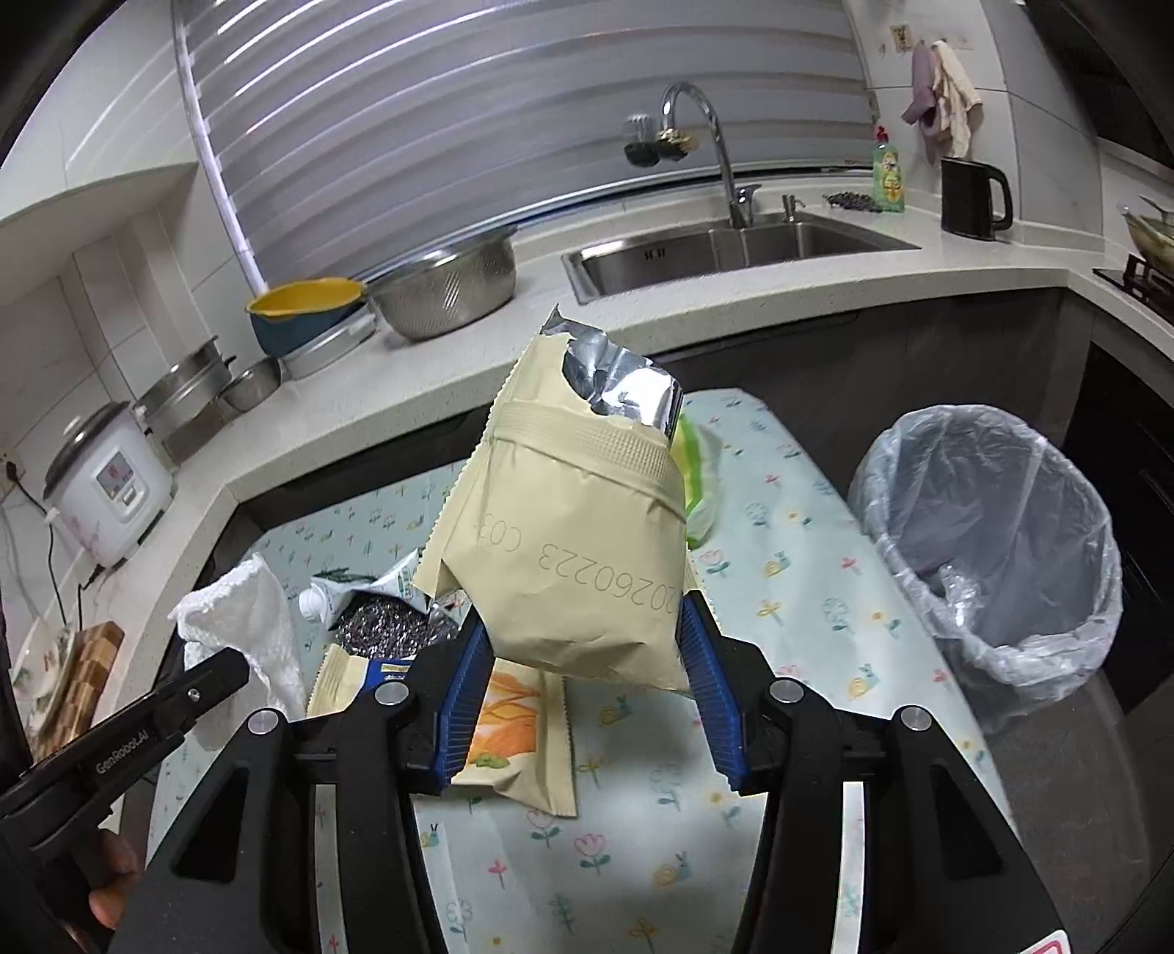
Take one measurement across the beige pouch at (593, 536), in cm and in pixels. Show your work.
Actual size ~ 6.1 cm
Edge pixels: (532, 665), (647, 426)
Apparent size = sqrt((647 - 532)**2 + (665 - 426)**2) = 265 px
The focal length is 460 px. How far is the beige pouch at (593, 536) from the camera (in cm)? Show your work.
Depth = focal length * actual size / apparent size = 460 * 6.1 / 265 = 10.6 cm
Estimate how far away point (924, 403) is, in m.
0.58
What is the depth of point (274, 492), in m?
0.53
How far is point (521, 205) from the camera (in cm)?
86.7
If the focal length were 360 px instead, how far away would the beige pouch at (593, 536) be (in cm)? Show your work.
Depth = focal length * actual size / apparent size = 360 * 6.1 / 265 = 8.3 cm
